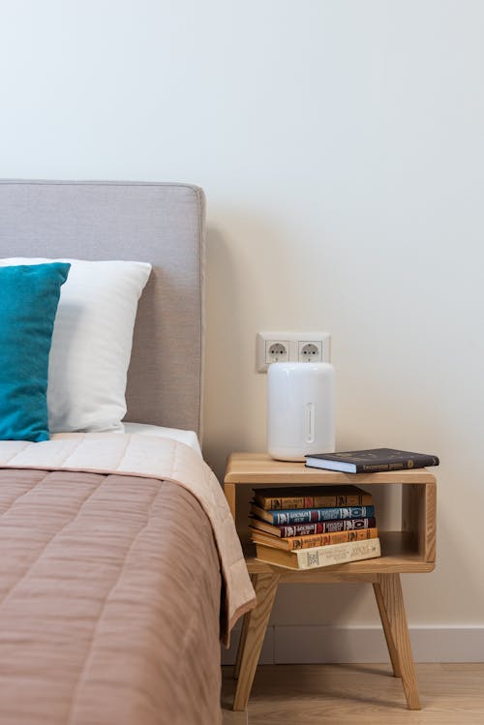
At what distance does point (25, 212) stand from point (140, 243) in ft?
0.85

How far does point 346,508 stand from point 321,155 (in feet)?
2.70

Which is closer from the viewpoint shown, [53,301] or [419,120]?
[53,301]

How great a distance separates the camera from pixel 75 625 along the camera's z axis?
56cm

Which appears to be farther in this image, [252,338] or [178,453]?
[252,338]

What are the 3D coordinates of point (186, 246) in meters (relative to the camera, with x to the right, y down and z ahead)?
(-0.12, -0.26, 1.70)

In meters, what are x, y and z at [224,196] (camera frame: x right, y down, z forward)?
(-0.04, -0.39, 1.82)

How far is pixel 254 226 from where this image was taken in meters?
1.82

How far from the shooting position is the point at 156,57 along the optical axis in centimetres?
181

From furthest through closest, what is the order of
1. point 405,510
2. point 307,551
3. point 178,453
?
point 405,510 → point 307,551 → point 178,453

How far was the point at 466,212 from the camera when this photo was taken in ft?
5.98

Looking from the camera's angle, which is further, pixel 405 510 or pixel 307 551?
pixel 405 510

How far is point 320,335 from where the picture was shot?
1818 millimetres

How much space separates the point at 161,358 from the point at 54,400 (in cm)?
30

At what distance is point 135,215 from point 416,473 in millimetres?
812

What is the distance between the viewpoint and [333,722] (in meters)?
1.51

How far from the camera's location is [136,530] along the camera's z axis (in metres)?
0.82

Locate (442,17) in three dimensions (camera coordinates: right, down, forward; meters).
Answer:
(0.47, -0.81, 1.80)

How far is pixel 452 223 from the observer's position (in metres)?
1.82

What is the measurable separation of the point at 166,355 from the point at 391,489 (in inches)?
24.5

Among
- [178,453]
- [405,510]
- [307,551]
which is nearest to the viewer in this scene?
[178,453]

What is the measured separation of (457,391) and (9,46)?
133 cm

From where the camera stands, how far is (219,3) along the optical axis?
1.80 m
